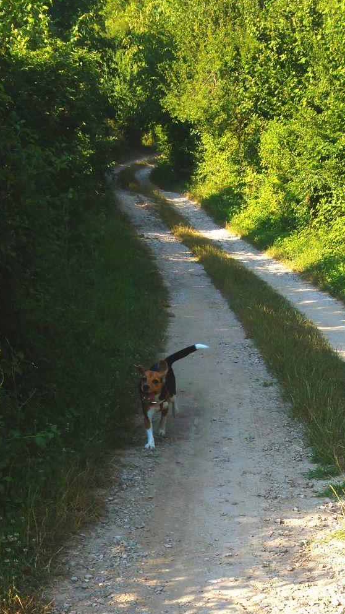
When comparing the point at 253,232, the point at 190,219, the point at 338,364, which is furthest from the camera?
the point at 190,219

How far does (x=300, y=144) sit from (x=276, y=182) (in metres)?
3.13

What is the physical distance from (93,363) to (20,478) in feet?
10.1

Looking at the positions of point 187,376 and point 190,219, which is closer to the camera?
point 187,376

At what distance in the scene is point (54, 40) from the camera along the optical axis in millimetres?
11343

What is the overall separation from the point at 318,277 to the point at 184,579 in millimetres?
13081

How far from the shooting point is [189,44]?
3216 cm

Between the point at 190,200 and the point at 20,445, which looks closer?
the point at 20,445

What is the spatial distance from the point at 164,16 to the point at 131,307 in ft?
118

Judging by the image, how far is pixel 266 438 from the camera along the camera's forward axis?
728 centimetres

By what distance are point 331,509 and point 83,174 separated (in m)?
8.21

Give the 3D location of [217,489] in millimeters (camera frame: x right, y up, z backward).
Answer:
(452, -1818, -6000)

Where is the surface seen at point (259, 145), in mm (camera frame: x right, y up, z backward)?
(3696, 6856, -26022)

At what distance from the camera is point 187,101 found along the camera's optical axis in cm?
3179

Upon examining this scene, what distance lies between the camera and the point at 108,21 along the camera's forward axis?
4980 cm

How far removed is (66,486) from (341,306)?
1042 centimetres

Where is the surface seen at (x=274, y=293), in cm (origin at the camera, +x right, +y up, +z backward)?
(248, 32, -1473)

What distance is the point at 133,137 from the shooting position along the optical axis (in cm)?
5296

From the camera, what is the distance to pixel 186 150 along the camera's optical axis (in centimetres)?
4093

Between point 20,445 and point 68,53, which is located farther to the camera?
point 68,53

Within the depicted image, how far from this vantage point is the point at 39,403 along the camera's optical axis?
6.42 m

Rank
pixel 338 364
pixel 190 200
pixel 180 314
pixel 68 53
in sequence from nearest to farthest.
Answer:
pixel 338 364 < pixel 68 53 < pixel 180 314 < pixel 190 200

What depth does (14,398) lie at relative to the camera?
19.6ft
